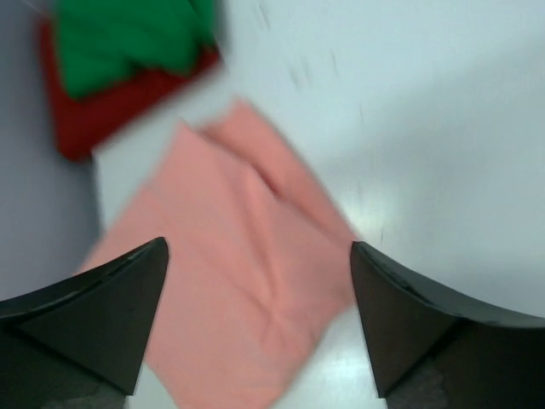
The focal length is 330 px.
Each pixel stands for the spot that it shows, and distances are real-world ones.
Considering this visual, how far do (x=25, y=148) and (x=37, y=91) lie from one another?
8.9cm

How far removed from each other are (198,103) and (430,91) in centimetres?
22.1

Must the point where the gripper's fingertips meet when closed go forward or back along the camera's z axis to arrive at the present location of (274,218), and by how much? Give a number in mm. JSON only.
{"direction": "forward", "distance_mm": 152}

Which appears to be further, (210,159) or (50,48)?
(50,48)

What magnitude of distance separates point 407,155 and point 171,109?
0.811 ft

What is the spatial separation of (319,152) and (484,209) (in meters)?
0.134

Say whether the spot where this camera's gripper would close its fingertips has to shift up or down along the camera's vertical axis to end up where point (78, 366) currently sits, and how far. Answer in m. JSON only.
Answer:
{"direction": "down", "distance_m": 0.022}

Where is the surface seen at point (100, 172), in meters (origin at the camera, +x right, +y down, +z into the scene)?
(-0.201, -0.040, 0.392)

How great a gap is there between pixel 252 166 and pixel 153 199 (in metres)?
0.120

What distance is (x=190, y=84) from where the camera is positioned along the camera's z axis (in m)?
0.357

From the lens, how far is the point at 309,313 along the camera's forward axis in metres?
0.280

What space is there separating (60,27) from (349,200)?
0.363m

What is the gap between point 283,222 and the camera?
29.8 centimetres

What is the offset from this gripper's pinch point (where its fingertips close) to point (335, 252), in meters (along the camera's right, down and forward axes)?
(0.060, 0.021, 0.128)

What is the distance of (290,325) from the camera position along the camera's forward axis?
28.4cm

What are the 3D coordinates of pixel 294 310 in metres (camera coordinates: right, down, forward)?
(0.020, 0.089, 0.284)

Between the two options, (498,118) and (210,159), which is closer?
(498,118)

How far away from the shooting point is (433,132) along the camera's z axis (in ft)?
0.854

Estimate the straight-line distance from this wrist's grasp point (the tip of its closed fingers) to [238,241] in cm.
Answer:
16.6

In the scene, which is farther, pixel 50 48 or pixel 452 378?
pixel 50 48

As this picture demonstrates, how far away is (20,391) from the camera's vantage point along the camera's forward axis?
0.066 m

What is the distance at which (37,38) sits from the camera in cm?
43.6

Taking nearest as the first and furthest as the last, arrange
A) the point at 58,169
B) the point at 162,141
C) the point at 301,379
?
the point at 301,379, the point at 162,141, the point at 58,169

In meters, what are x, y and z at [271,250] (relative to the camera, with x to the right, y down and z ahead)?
(0.000, 0.039, 0.299)

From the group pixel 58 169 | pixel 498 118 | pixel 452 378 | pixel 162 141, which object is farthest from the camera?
pixel 58 169

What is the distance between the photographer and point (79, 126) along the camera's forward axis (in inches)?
14.97

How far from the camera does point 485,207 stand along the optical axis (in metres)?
0.240
